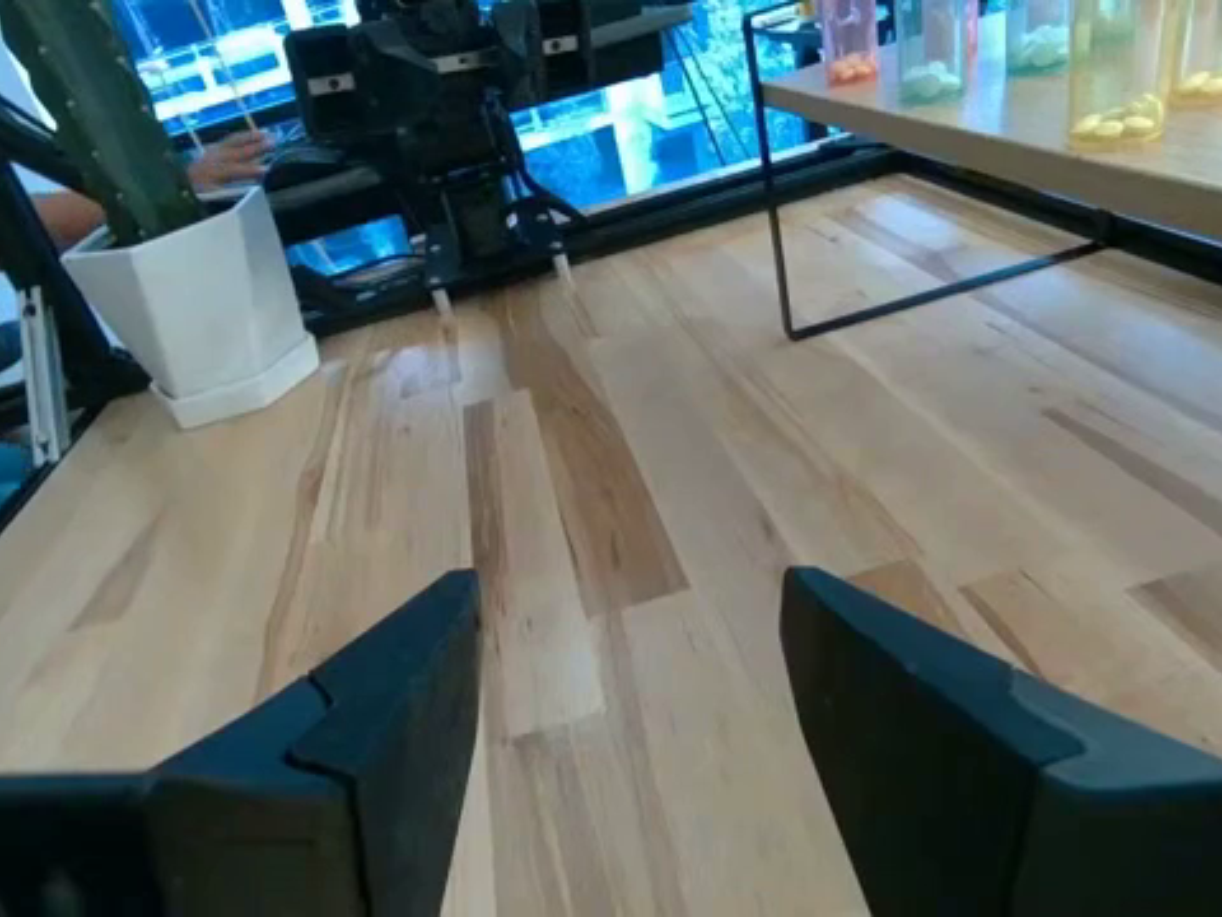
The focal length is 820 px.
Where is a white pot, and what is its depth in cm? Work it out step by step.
Location: (189, 294)
Edges: (167, 235), (227, 416)
Apparent size = sqrt((227 - 167)^2 + (416 - 235)^2) = 191 px
Physical size ≈ 13.6 cm
Distance = focal length * physical size / apparent size = 820 * 13.6 / 191 = 58.4 cm
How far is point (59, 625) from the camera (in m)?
0.424
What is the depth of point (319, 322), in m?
0.718
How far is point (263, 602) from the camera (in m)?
0.397
